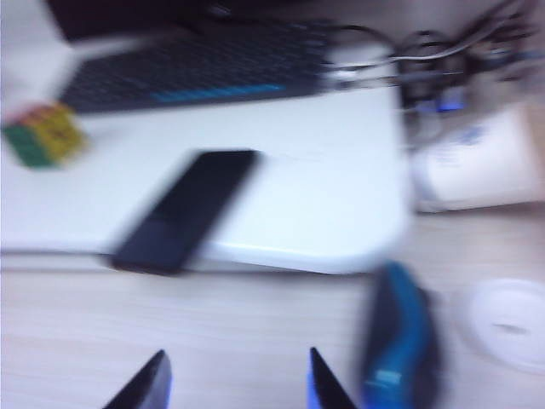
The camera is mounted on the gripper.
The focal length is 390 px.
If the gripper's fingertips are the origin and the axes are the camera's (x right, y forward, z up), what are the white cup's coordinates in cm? (16.1, 18.7, 6.6)
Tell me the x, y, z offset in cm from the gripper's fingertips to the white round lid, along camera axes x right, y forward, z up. (15.8, 16.1, -3.4)
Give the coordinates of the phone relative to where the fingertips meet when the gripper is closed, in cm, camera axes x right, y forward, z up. (-7.2, 20.0, 1.5)
